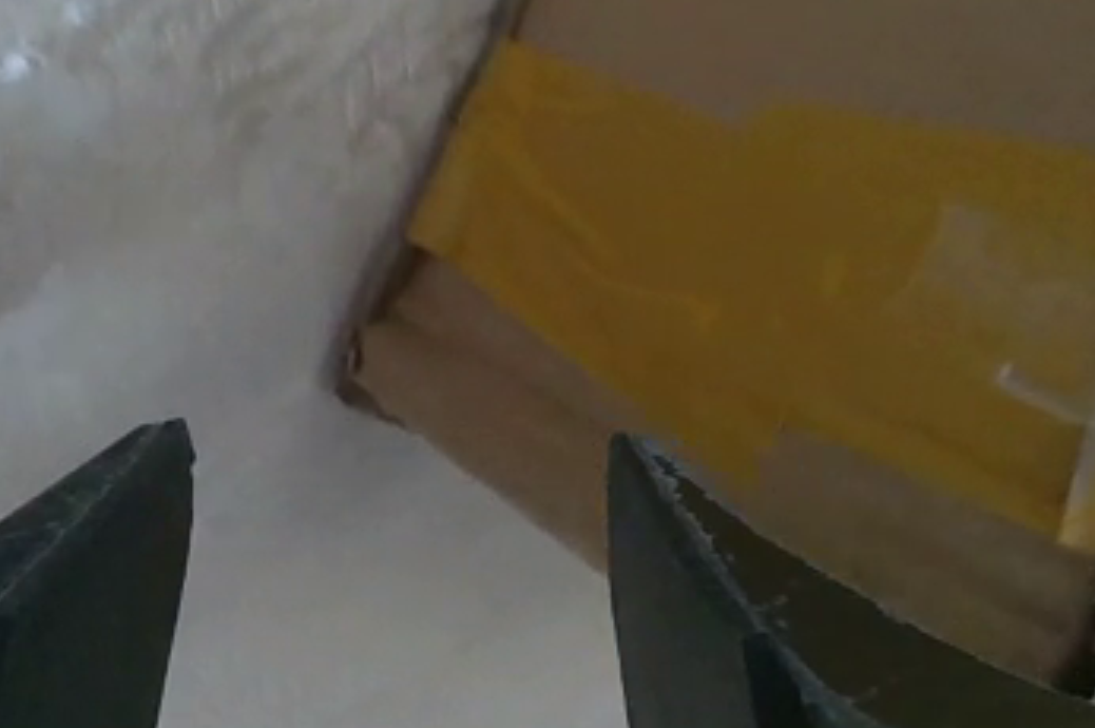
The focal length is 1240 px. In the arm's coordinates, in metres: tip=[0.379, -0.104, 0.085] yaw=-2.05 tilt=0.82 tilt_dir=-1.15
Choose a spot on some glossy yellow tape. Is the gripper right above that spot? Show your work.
Glossy yellow tape: at (890, 289)
Spot straight below the gripper: (164, 315)
Offset right in the picture ≈ 0.058 m
Offset up in the picture ≈ 0.018 m
Picture right, in the arm's axes = (cos(yaw), sin(yaw)) = (cos(-2.05), sin(-2.05)) = (-0.461, -0.887)
Picture up, in the arm's axes = (-sin(yaw), cos(yaw)) = (0.887, -0.461)
Move = offset right * picture right + offset up * picture up = 0.058 * (-0.461, -0.887) + 0.018 * (0.887, -0.461) = (-0.011, -0.060) m
Goal = tip + move = (0.379, -0.104) + (-0.011, -0.060) = (0.368, -0.164) m
Length of the move = sqrt((-0.011)^2 + (-0.060)^2) = 0.061 m
Lined up (within 0.02 m)? 0.061 >= 0.02, so no
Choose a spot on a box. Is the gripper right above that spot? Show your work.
Box: at (995, 213)
Spot straight below the gripper: (164, 315)
Offset right in the picture ≈ 0.064 m
Offset up in the picture ≈ 0.029 m
Picture right, in the arm's axes = (cos(yaw), sin(yaw)) = (cos(-2.05), sin(-2.05)) = (-0.461, -0.887)
Picture up, in the arm's axes = (-sin(yaw), cos(yaw)) = (0.887, -0.461)
Move = offset right * picture right + offset up * picture up = 0.064 * (-0.461, -0.887) + 0.029 * (0.887, -0.461) = (-0.004, -0.070) m
Goal = tip + move = (0.379, -0.104) + (-0.004, -0.070) = (0.375, -0.174) m
Length of the move = sqrt((-0.004)^2 + (-0.070)^2) = 0.070 m
Lined up (within 0.02 m)? 0.070 >= 0.02, so no
